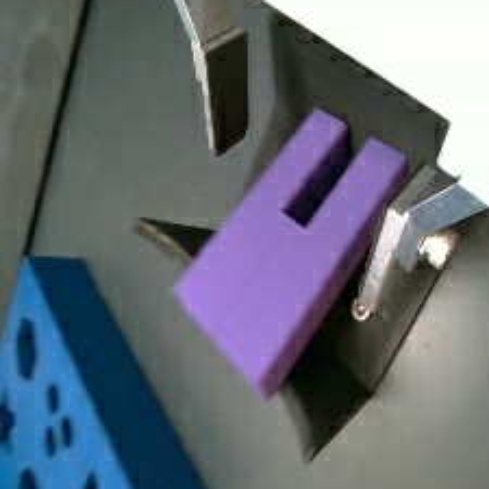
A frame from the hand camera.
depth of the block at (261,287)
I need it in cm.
14 centimeters
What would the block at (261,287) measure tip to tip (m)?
0.10 meters
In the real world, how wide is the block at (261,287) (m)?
0.05 meters
